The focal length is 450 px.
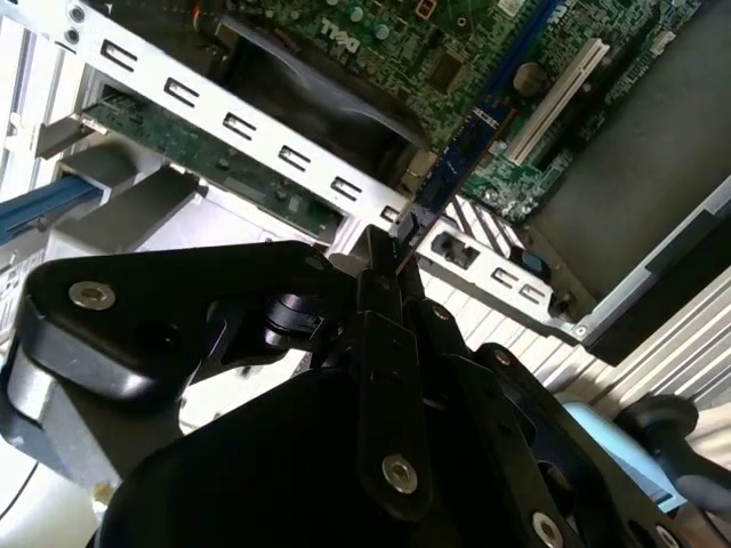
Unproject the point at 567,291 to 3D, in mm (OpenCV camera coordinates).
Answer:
(117, 11, 259)

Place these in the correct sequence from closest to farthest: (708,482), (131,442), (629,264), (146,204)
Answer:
(131,442) < (629,264) < (146,204) < (708,482)

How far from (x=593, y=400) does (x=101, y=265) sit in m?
0.472

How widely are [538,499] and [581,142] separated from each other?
0.302 m

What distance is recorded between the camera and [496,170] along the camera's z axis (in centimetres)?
32.6

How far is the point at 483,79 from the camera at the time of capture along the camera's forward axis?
0.974 ft

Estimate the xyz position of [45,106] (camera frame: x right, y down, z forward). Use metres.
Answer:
(-0.150, -0.078, 0.210)

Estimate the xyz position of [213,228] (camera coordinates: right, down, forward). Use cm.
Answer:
(-12.0, -3.5, 35.8)

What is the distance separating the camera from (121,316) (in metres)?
0.071

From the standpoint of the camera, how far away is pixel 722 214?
0.177 meters

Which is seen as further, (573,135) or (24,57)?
(573,135)

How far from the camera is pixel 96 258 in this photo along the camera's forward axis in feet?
0.261

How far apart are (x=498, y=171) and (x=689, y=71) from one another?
0.121 m

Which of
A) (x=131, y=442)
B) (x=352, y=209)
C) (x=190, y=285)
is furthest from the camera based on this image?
(x=352, y=209)

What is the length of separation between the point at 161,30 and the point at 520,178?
24.3 cm

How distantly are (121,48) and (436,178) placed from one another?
11.4 centimetres

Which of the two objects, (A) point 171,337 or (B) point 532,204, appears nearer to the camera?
(A) point 171,337

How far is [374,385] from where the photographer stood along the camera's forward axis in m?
0.077

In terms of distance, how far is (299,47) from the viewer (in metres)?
0.226

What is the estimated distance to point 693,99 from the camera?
247mm

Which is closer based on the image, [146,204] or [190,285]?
[190,285]

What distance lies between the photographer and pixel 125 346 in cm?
6.7

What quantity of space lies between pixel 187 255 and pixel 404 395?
0.170ft
